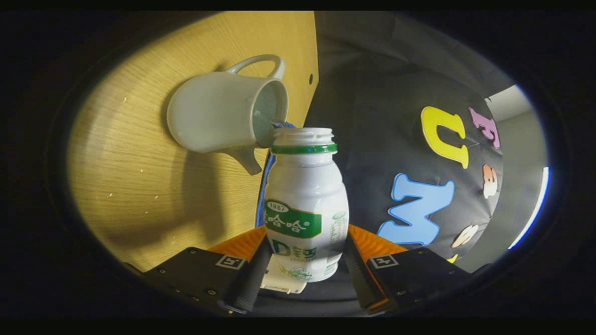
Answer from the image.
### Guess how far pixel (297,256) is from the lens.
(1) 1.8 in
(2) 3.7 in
2

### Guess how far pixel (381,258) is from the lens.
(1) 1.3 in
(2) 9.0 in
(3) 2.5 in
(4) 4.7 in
3

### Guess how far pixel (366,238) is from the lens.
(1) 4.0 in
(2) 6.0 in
1

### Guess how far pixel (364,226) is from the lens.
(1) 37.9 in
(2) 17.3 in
2

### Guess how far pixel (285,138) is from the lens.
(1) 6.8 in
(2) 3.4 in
2

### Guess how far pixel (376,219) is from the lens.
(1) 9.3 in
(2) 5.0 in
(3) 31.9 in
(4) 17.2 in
4

